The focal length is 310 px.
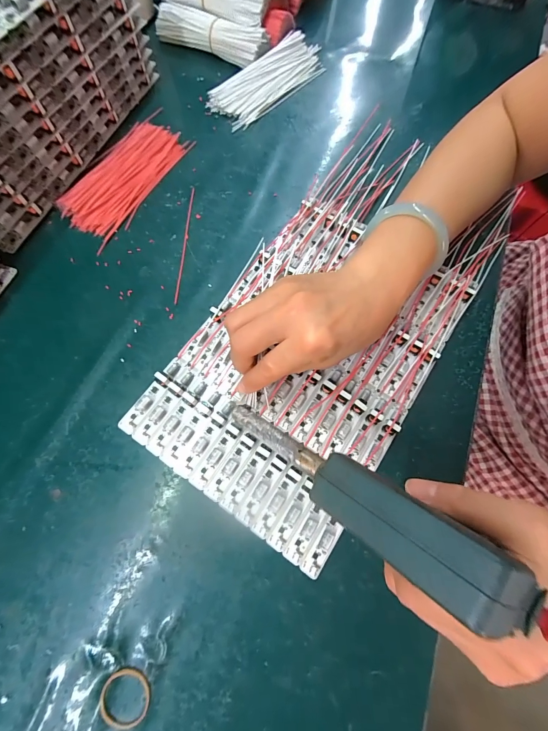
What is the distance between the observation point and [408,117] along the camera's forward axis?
0.373 meters

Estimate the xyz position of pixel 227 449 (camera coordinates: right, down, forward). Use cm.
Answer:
(-3.8, 6.8, 25.1)

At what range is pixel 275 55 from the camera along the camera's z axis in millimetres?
384

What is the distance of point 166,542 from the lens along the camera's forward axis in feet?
0.756

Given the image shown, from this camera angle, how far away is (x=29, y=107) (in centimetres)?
27.6

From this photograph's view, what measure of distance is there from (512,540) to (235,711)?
20.2 cm

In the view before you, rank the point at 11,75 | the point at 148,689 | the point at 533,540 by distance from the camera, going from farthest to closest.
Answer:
the point at 11,75
the point at 148,689
the point at 533,540

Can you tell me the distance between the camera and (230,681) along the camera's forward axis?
0.672ft

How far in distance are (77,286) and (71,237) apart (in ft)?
0.197

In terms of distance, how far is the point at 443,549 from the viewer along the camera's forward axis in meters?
0.115

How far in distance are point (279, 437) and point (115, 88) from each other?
0.431 metres

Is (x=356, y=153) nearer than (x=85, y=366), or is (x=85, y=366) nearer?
(x=85, y=366)

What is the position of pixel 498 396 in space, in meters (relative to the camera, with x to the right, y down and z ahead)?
(0.234, 0.032, 0.322)

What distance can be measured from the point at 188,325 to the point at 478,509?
250mm

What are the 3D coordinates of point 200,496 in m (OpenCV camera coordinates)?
(-0.057, 0.101, 0.239)

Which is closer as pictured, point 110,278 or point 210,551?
point 210,551

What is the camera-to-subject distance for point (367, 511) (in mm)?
135

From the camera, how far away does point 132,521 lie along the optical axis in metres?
0.234

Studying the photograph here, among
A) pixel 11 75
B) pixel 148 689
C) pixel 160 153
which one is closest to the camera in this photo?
pixel 148 689

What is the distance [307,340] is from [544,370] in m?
0.183

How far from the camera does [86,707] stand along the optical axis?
7.82 inches

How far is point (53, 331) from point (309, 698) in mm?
342

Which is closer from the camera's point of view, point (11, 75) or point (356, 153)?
point (11, 75)
